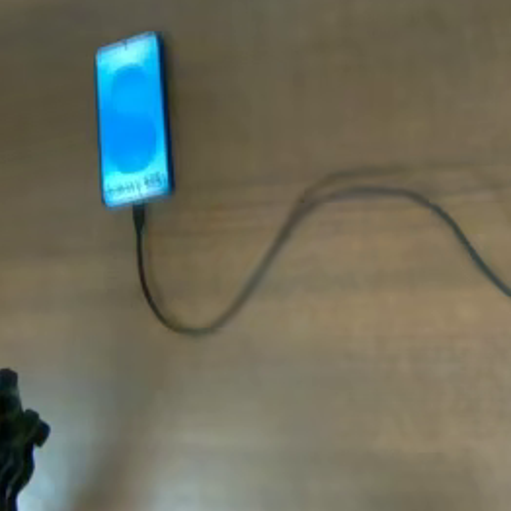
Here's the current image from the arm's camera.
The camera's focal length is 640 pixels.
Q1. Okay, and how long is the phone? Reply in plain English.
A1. 16.2 cm end to end.

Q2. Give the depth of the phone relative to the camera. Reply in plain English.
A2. The camera is 59.5 cm from the phone.

